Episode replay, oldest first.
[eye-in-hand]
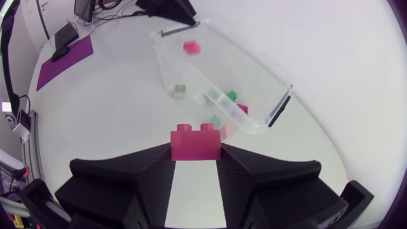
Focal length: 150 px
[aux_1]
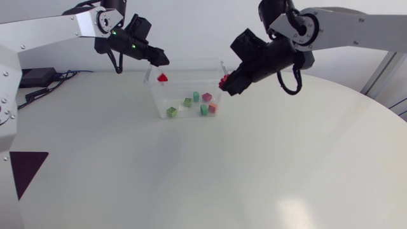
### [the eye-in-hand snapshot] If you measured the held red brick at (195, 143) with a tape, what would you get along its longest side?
0.031 m

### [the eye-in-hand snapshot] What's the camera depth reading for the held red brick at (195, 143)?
0.088 m

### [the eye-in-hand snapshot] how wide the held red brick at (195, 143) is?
0.019 m

